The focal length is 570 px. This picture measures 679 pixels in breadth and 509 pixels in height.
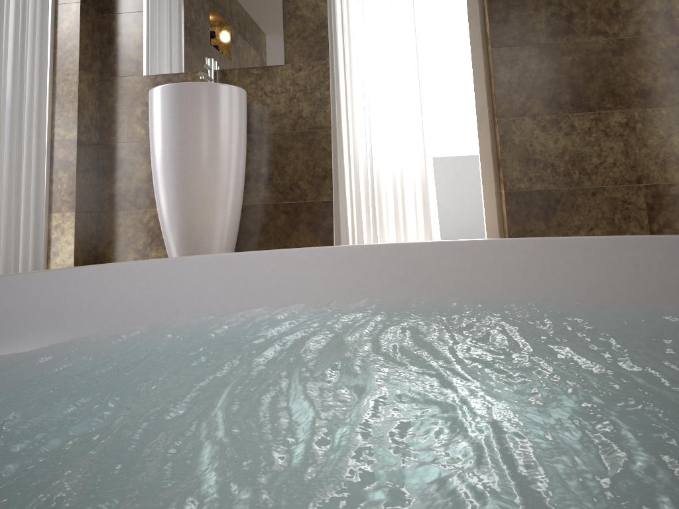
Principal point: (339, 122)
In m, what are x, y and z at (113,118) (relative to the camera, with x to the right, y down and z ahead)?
(-1.20, -0.02, 3.05)

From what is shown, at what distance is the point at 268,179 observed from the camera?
2.90 metres

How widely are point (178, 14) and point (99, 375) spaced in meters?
2.53

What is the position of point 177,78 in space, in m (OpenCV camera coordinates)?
(-0.86, -0.23, 3.04)

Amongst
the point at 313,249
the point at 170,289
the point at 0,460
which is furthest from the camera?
the point at 313,249

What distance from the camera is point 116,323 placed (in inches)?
43.9

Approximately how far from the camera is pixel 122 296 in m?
1.16

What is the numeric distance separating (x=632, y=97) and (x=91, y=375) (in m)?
2.67

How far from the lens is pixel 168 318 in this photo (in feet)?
3.89

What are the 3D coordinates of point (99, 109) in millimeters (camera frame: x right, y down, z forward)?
(-1286, -70, 3066)

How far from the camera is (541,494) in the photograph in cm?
41

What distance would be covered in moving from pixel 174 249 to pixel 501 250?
163 centimetres

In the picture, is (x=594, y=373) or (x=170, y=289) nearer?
(x=594, y=373)

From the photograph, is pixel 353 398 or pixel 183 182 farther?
pixel 183 182

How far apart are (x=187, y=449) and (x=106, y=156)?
8.90 ft

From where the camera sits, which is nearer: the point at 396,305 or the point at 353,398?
the point at 353,398

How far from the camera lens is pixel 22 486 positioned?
1.55ft

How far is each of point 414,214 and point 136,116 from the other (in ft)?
5.05

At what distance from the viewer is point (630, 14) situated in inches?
110

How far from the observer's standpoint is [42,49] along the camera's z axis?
2.52 m

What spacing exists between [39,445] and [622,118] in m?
2.75

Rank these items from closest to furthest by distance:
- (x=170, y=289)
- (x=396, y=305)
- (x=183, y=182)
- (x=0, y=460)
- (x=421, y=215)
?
(x=0, y=460)
(x=170, y=289)
(x=396, y=305)
(x=183, y=182)
(x=421, y=215)

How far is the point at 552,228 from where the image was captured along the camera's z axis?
2.70 m
